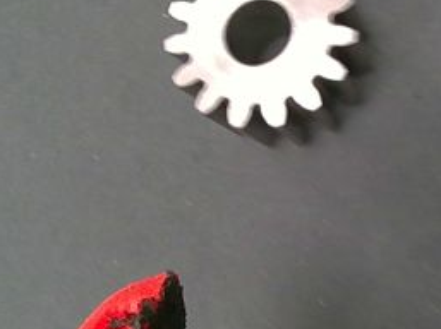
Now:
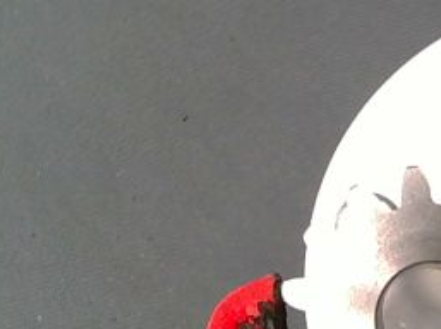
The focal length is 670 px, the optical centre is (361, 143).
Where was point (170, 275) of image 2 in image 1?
[440, 4]
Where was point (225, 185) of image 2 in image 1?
out of view
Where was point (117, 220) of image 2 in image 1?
out of view
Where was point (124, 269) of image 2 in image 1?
out of view
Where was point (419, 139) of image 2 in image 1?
out of view
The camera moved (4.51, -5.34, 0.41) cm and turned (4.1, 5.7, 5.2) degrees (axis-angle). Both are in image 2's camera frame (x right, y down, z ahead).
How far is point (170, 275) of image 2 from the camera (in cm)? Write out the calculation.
Same point in image 1: (440, 4)
Lens distortion: small
Without the rotation = (440, 4) rotated by (-4.1, -5.7, -5.2) degrees = (362, 51)
Shift in y = 51 - 275 = -224 px
Pixels from centre = 51 - 143 = -92 px
Depth = (focal length * move down - pixels from centre * move ahead) / shift = (670 * (-5.34) - (-92) * 0.41) / (-224) = (-3577.8 - (-37.72)) / (-224) = -3540.08 / (-224) = 15.8 cm
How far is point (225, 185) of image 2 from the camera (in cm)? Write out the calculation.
Same point in image 1: out of view, so can't triangulate
Depth by eye ~ 16.1 cm
